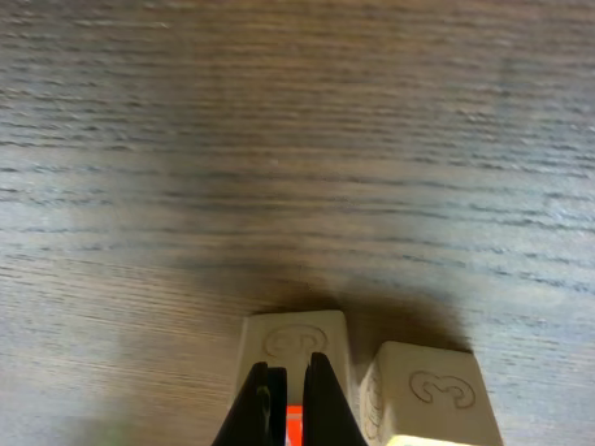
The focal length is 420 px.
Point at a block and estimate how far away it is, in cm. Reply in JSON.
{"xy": [426, 416], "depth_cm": 11.1}
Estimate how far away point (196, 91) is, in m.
0.086
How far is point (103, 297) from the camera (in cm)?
13.0
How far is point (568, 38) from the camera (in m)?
0.074
